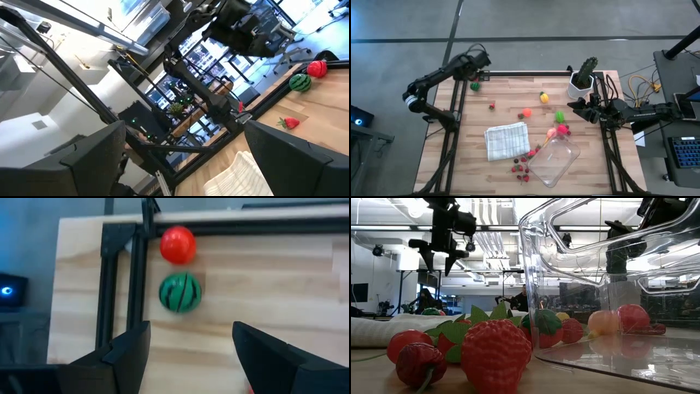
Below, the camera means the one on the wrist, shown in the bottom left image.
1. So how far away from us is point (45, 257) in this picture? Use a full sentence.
From where the picture was taken, point (45, 257) is about 142.0 cm away.
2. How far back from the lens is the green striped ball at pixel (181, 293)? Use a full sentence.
The distance between the lens and the green striped ball at pixel (181, 293) is 23.5 cm.
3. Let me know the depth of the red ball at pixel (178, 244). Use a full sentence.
In camera coordinates, the red ball at pixel (178, 244) has a depth of 25.3 cm.
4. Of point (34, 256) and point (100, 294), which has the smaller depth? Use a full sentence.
Out of point (34, 256) and point (100, 294), closest to the camera is point (100, 294).
